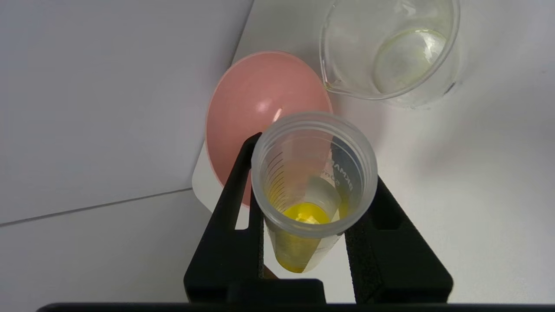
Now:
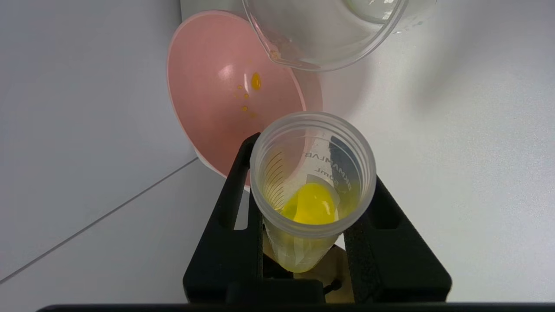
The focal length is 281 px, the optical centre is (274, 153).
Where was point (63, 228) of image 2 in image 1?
[46, 204]
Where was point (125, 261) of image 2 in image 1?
[77, 272]
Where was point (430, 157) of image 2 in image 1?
[422, 222]
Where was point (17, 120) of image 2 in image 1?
[75, 84]
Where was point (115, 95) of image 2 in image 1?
[156, 99]
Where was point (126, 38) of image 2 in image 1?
[186, 58]
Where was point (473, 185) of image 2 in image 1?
[457, 255]
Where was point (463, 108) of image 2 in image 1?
[455, 182]
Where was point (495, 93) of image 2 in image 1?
[482, 173]
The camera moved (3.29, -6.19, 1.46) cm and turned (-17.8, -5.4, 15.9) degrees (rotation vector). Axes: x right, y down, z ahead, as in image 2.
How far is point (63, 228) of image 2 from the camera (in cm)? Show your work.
Match in image 1: (46, 204)
Lens distortion: small
Corrected for the turn = (46, 204) rotated by (17.8, 5.4, -15.9) degrees = (103, 168)
Shift in y = 168 - 228 = -60 px
Pixels from centre = 168 - 153 = 15 px
Depth = (focal length * move down - pixels from centre * move ahead) / shift = (281 * (-6.19) - 15 * 1.46) / (-60) = (-1739.39 - 21.9) / (-60) = -1761.29 / (-60) = 29.4 cm
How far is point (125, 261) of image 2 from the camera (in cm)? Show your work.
Match in image 1: (77, 272)
Lens distortion: small
Corrected for the turn = (77, 272) rotated by (17.8, 5.4, -15.9) degrees = (153, 214)
Shift in y = 214 - 261 = -47 px
Pixels from centre = 214 - 153 = 61 px
Depth = (focal length * move down - pixels from centre * move ahead) / shift = (281 * (-6.19) - 61 * 1.46) / (-47) = (-1739.39 - 89.06) / (-47) = -1828.45 / (-47) = 38.9 cm
